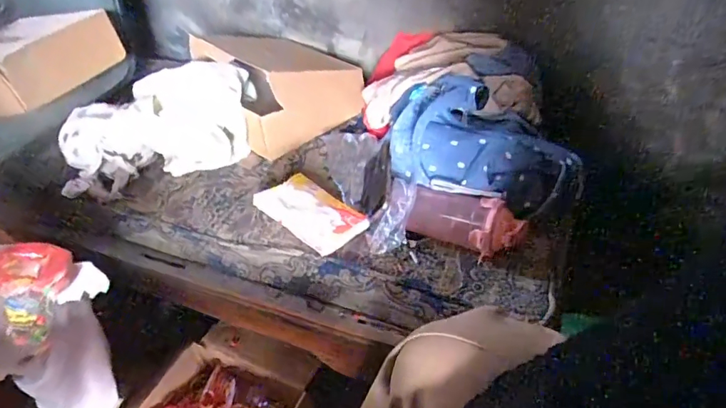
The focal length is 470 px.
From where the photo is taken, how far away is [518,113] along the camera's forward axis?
0.777 metres

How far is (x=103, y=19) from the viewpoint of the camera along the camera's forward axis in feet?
2.823

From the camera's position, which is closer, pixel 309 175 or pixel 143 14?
pixel 309 175

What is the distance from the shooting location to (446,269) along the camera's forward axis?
68.1cm

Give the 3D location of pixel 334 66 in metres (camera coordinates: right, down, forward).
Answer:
(-0.061, -0.290, 0.985)

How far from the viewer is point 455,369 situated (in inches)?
17.20

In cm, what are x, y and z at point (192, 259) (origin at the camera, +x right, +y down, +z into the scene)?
(-28.5, 9.3, 77.8)

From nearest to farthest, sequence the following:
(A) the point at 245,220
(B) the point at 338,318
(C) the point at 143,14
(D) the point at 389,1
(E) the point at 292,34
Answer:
(B) the point at 338,318
(A) the point at 245,220
(D) the point at 389,1
(E) the point at 292,34
(C) the point at 143,14

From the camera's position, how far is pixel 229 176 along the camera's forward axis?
0.861 metres

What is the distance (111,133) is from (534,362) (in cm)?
75.2

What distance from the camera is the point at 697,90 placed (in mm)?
752

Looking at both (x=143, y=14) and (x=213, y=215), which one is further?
(x=143, y=14)

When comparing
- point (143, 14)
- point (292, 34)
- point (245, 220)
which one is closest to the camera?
point (245, 220)

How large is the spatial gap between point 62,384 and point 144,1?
2.845 ft

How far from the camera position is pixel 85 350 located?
70.9cm

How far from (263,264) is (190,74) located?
15.49 inches

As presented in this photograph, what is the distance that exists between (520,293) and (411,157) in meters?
0.272

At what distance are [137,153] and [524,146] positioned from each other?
657 millimetres

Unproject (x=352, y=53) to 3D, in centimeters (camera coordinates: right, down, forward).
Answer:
(-2.2, -32.4, 100.1)

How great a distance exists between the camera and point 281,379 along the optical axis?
0.825 m

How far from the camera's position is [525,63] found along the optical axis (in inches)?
30.66

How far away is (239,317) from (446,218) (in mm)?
371
